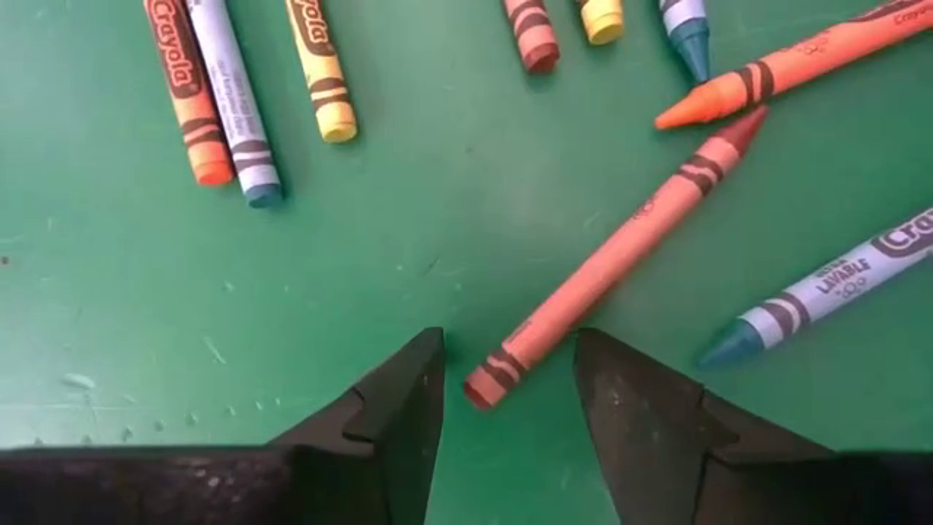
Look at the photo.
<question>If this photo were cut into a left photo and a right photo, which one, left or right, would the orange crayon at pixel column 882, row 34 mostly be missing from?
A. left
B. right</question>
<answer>A. left</answer>
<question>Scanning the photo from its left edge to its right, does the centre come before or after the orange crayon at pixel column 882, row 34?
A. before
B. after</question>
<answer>A. before</answer>
